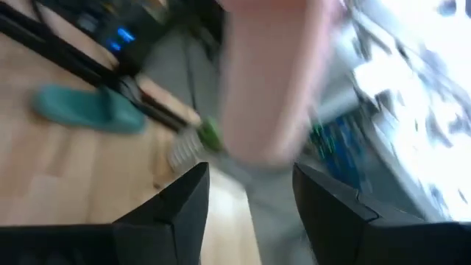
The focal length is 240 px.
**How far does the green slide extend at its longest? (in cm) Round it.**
roughly 25 centimetres

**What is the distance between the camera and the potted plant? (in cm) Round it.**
roughly 66 centimetres

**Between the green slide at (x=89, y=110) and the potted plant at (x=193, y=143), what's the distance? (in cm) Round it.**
roughly 26 centimetres

